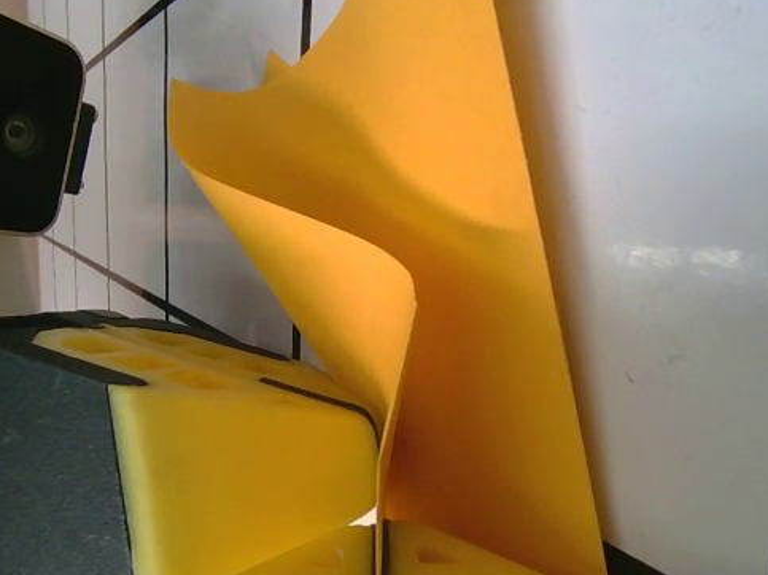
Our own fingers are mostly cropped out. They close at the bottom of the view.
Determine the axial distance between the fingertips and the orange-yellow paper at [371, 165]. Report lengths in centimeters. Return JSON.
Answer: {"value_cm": 4}
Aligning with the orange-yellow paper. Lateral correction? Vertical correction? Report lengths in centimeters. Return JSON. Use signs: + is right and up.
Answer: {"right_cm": 0, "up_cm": 5}
